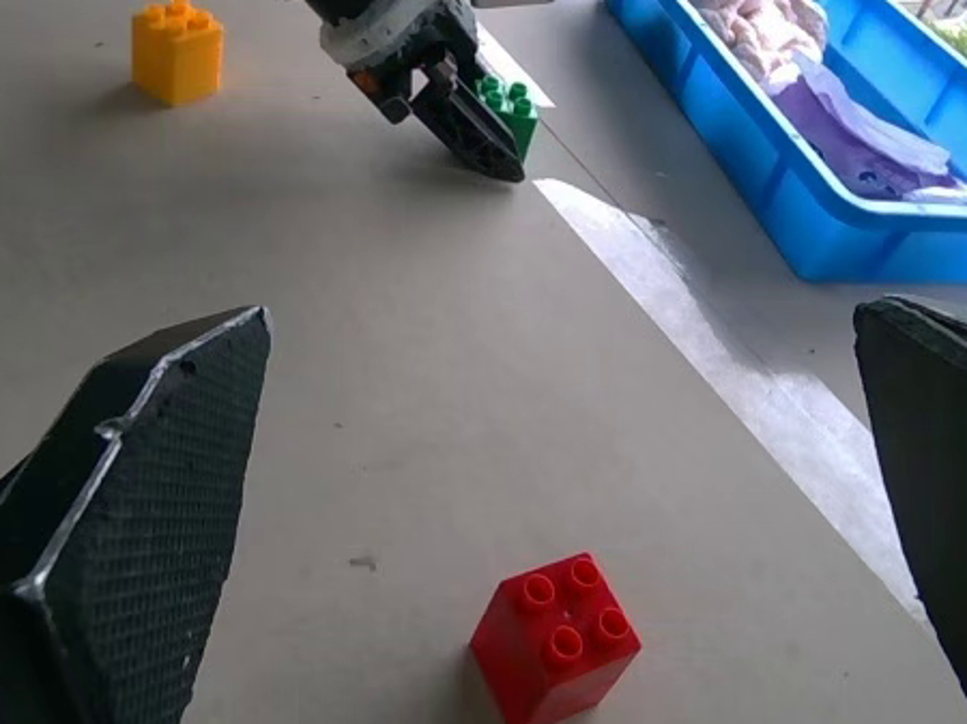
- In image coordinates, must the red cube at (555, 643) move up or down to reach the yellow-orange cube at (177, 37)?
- up
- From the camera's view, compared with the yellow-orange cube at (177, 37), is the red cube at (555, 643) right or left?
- right
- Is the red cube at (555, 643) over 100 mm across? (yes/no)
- no
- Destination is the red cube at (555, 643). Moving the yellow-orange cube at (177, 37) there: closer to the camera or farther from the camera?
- closer
